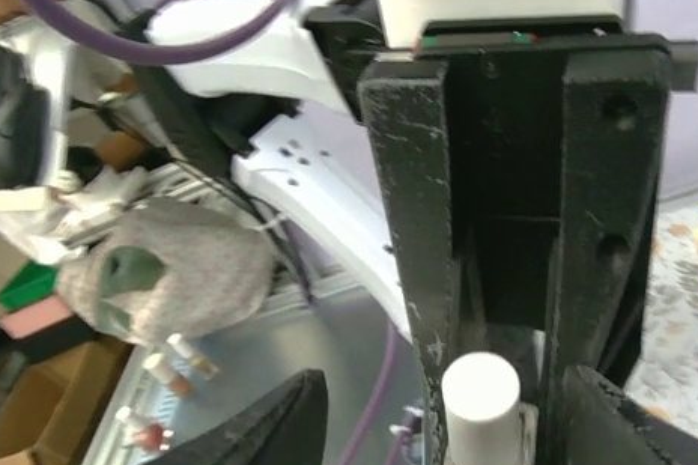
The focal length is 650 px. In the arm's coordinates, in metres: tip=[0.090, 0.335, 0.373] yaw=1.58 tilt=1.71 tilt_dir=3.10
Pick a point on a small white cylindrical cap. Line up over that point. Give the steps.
Small white cylindrical cap: at (479, 382)
Spot straight below the gripper: below the picture
Error right in the picture ≈ 0.013 m
Error up in the picture ≈ -0.013 m, after correcting for the viewing angle (in raw pixels, the point is above the landing spot)
Picture right, in the arm's axes = (cos(yaw), sin(yaw)) = (cos(1.58), sin(1.58)) = (-0.009, 1.000)
Picture up, in the arm's axes = (-sin(yaw), cos(yaw)) = (-1.000, -0.009)
Move = error right × picture right + error up × picture up = 0.013 × (-0.009, 1.000) + (-0.013) × (-1.000, -0.009) = (0.013, 0.013) m
Target = tip + move = (0.090, 0.335) + (0.013, 0.013) = (0.103, 0.348) m
Length of the move = √(0.013² + 0.013²) = 0.018 m
Lined up to begin with (within 0.02 m)? 0.018 < 0.02, so yes
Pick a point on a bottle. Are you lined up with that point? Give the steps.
Bottle: at (491, 422)
Spot straight below the gripper: below the picture
Error right in the picture ≈ 0.013 m
Error up in the picture ≈ -0.021 m, after correcting for the viewing angle (in raw pixels, the point is above the landing spot)
Picture right, in the arm's axes = (cos(yaw), sin(yaw)) = (cos(1.58), sin(1.58)) = (-0.009, 1.000)
Picture up, in the arm's axes = (-sin(yaw), cos(yaw)) = (-1.000, -0.009)
Move = error right × picture right + error up × picture up = 0.013 × (-0.009, 1.000) + (-0.021) × (-1.000, -0.009) = (0.021, 0.013) m
Target = tip + move = (0.090, 0.335) + (0.021, 0.013) = (0.111, 0.348) m
Length of the move = √(0.021² + 0.013²) = 0.025 m
Lined up (within 0.02 m)? 0.025 ≥ 0.02, so no
